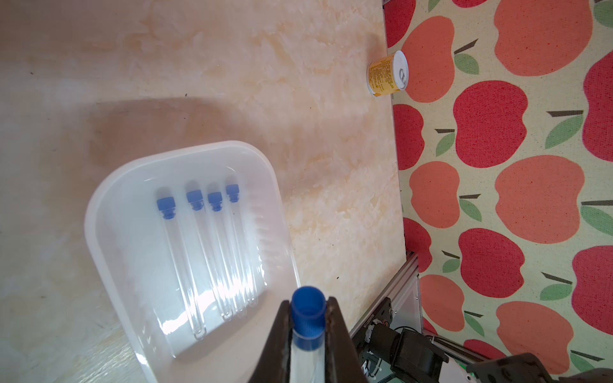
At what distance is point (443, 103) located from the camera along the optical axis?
1.836 feet

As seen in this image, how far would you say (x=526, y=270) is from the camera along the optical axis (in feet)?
1.71

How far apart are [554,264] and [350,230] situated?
473 mm

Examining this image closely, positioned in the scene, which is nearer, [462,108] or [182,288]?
[182,288]

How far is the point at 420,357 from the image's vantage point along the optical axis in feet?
1.34

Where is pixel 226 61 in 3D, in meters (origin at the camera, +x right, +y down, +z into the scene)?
(-0.097, -0.151, 0.274)

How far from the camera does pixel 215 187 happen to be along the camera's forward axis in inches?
10.35

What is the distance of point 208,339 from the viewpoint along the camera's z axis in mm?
265

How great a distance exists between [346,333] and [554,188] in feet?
2.12

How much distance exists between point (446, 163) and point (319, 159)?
0.41 metres

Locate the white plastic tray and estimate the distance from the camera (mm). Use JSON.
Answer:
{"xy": [90, 225], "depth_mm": 148}

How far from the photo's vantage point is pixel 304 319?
83mm

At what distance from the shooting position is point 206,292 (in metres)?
0.26

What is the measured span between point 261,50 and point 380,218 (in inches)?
17.17

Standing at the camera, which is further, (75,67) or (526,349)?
(526,349)

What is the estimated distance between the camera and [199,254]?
0.835 ft

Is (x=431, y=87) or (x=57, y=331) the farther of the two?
(x=431, y=87)

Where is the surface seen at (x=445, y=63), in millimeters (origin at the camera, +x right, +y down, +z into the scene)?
(360, -290, 537)
